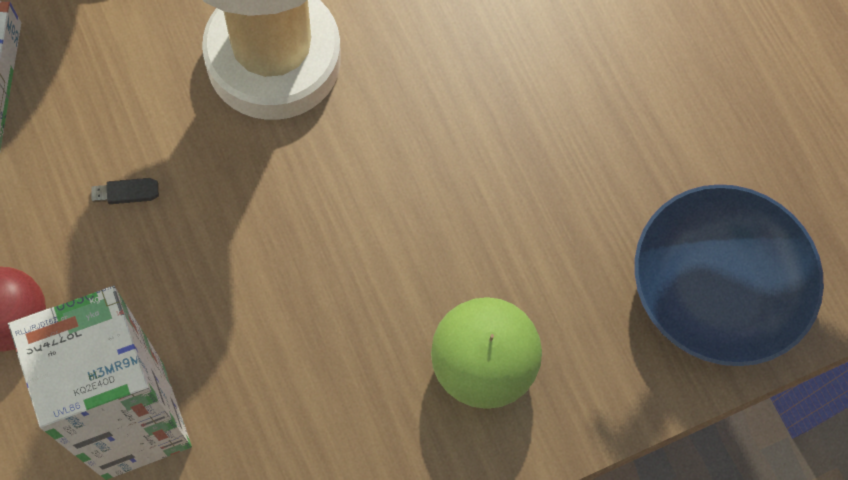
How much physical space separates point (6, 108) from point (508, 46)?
409 millimetres

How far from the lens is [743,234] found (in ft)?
3.282

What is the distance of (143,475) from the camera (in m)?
0.928

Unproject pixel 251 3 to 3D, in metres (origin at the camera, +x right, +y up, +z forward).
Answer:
(-0.117, 0.161, 0.866)

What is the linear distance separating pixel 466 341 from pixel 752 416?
977 mm

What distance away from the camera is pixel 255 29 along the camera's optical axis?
929mm

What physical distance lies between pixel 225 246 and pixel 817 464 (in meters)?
1.066

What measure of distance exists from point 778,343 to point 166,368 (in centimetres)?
45.9

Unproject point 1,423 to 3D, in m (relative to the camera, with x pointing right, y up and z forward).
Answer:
(-0.311, -0.135, 0.936)

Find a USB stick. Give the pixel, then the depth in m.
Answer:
(126, 191), 0.992 m

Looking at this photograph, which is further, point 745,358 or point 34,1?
point 34,1

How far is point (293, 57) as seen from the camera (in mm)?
985

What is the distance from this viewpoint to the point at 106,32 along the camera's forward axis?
41.18 inches

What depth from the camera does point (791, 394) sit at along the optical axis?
1695 millimetres

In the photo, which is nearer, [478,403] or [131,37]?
[478,403]

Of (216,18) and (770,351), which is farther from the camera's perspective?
(216,18)

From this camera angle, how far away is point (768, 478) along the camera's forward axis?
5.683 ft

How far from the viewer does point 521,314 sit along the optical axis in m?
0.917
